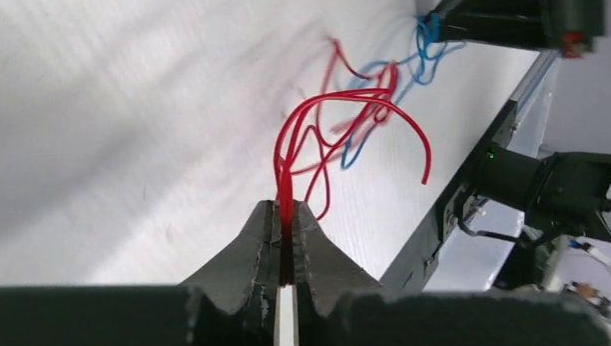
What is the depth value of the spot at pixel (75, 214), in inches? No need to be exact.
6 in.

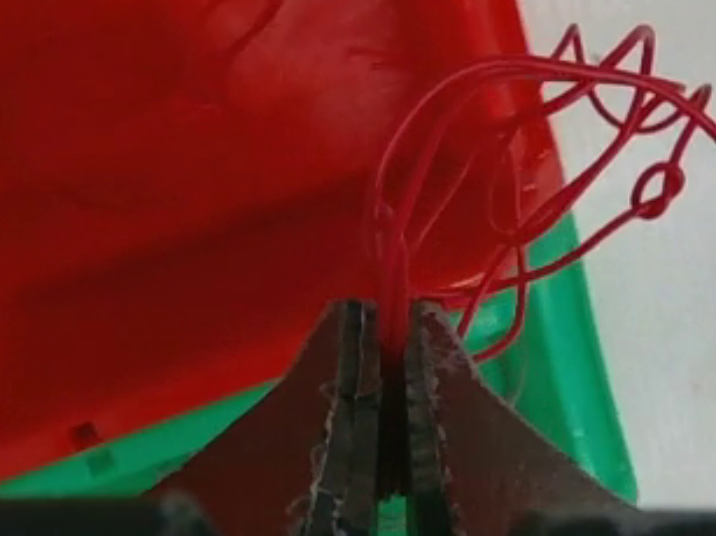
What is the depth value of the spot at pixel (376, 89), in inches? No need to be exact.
12 in.

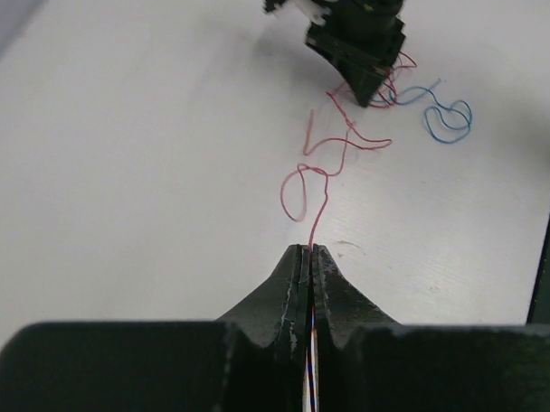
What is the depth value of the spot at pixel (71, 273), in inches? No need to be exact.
17 in.

